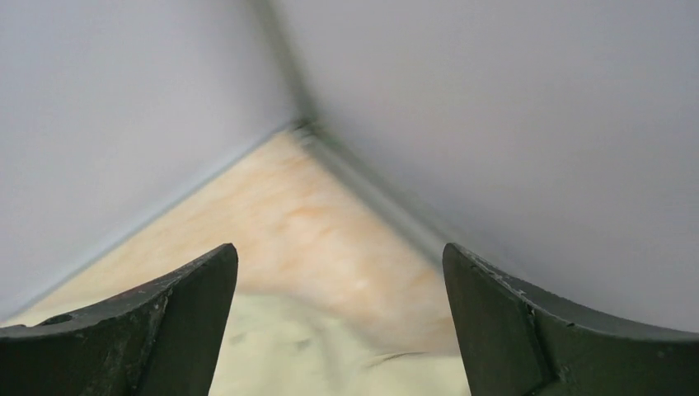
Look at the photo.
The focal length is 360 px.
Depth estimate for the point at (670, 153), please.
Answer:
16 centimeters
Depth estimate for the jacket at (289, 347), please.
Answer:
35 centimeters
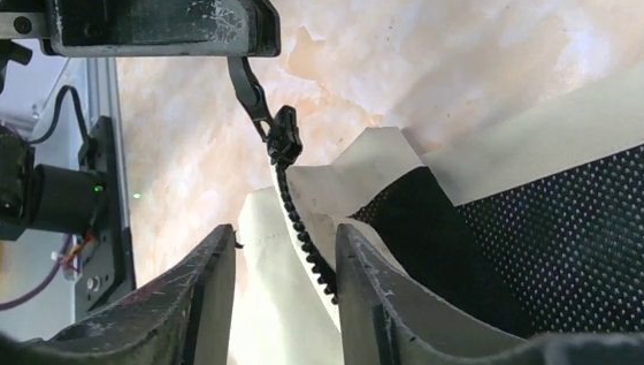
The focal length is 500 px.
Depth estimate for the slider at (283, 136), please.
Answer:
17 centimeters
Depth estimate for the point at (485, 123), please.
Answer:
21 centimeters
